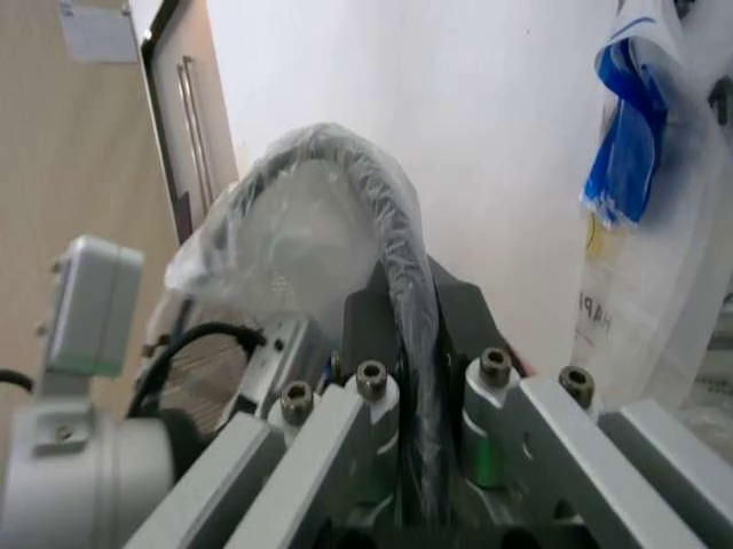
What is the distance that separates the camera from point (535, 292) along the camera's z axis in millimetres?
457

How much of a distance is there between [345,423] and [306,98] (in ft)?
2.204

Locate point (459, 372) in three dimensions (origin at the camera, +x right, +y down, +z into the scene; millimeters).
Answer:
(25, 18, 97)

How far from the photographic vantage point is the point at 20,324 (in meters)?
1.606

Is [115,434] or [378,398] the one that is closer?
[378,398]

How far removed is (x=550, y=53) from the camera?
1.342 ft

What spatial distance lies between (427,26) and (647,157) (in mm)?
305

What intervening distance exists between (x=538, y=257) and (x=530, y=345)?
0.282 ft

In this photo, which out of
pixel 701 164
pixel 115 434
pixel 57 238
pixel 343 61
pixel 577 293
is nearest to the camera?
pixel 115 434

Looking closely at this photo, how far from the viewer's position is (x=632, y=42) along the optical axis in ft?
0.860

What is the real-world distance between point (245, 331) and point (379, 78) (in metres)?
0.440

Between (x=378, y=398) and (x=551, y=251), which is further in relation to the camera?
(x=551, y=251)

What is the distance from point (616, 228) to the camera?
36.1 cm

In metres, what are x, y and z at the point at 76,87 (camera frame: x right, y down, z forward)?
(-1.392, -0.692, 1.792)

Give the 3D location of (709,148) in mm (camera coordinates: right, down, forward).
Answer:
(250, -70, 267)

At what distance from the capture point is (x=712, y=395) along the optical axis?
354 millimetres

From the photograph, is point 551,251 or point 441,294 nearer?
point 441,294

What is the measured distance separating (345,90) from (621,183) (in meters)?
0.419

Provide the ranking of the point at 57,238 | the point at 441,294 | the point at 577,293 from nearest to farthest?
the point at 441,294 → the point at 577,293 → the point at 57,238

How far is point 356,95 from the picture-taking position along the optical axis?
1.975 ft

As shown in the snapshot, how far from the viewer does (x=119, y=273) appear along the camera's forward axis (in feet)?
0.513

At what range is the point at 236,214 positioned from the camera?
172 millimetres

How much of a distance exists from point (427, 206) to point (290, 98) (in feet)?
1.106
